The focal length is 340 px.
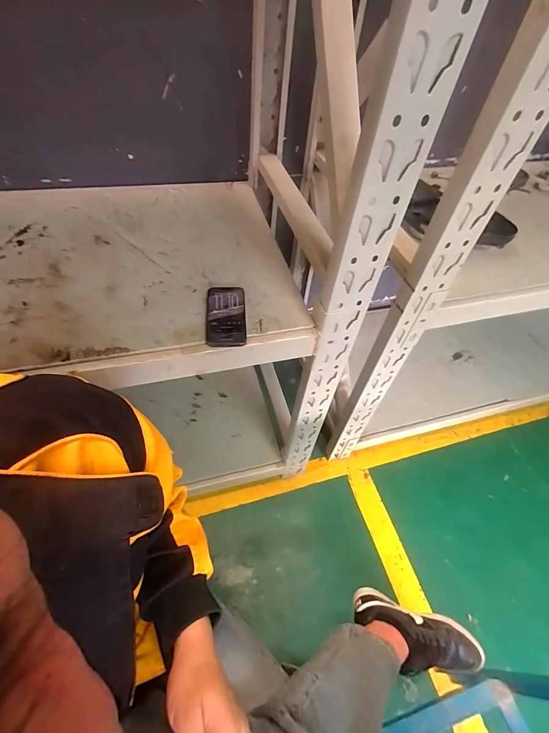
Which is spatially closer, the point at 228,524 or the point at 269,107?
the point at 269,107

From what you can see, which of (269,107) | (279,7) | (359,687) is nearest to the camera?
(359,687)

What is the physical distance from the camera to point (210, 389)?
50.10 inches

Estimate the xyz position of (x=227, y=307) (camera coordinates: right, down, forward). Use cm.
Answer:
(-8.8, -11.0, 64.2)

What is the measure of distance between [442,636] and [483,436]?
83.7 cm

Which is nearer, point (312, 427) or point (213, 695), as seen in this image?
point (213, 695)

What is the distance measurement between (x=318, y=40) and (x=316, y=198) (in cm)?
42.3

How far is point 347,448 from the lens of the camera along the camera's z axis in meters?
1.197

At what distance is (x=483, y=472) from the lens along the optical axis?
1258 millimetres

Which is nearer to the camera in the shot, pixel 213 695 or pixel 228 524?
pixel 213 695

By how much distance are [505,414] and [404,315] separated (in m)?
1.023

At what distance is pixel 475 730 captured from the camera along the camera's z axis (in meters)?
0.858

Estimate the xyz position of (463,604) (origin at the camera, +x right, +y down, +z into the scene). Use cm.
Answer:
(55.0, 69.3, 100.5)

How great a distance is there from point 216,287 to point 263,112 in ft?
1.678

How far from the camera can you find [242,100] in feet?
2.760

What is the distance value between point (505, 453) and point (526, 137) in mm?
1195

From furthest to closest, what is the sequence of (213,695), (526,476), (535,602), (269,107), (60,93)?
(526,476), (60,93), (535,602), (269,107), (213,695)

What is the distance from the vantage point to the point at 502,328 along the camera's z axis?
151.8 centimetres

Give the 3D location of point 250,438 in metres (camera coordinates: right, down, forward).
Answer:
(-0.080, 0.245, 1.174)

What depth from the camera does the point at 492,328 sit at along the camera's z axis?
4.976 ft

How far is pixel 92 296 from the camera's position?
0.657m

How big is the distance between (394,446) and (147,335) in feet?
3.388

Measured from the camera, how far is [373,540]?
107.4 cm
